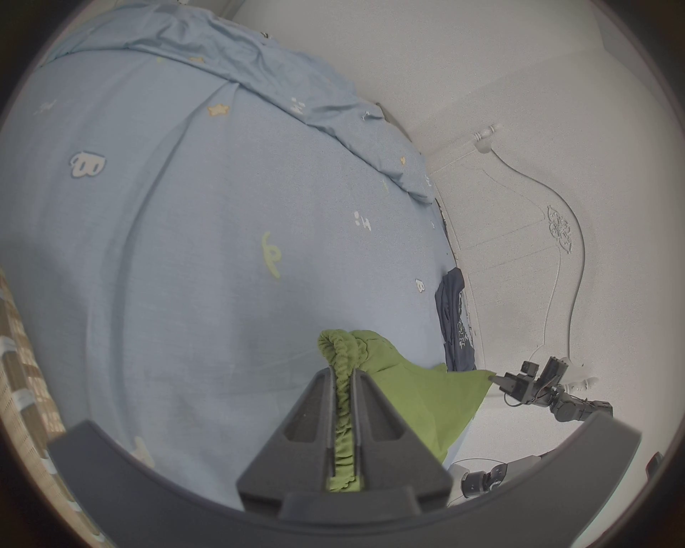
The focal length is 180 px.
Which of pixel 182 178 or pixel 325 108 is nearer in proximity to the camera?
pixel 182 178

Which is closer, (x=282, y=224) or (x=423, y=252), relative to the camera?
(x=282, y=224)

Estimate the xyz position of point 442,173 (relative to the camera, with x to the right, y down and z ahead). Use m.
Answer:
(0.623, -0.624, 0.976)

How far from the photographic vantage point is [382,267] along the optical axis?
0.344 metres

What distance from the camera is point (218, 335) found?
0.135 meters

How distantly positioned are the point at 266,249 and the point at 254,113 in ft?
0.818

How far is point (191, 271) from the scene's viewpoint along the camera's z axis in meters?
0.132

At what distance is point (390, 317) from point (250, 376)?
24.2 cm

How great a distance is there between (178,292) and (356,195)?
0.339 meters

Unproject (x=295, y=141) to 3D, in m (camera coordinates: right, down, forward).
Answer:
(-0.082, -0.235, 0.277)

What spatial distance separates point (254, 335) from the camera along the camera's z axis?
0.517ft

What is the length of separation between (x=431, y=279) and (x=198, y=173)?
57.6 cm

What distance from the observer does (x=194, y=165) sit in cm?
14.9

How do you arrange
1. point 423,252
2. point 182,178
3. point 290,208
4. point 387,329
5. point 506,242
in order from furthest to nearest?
point 506,242
point 423,252
point 387,329
point 290,208
point 182,178

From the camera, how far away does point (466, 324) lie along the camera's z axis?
717mm

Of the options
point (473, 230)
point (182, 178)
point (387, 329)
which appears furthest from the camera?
point (473, 230)

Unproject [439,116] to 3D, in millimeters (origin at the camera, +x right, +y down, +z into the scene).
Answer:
(764, -1239, 1072)

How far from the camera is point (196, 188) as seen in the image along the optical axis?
14.9 cm

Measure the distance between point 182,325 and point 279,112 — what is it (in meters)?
0.384

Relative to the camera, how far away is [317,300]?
0.220m

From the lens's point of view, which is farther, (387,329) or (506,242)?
(506,242)

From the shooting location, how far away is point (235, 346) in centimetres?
14.3

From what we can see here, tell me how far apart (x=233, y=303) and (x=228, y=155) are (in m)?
0.180
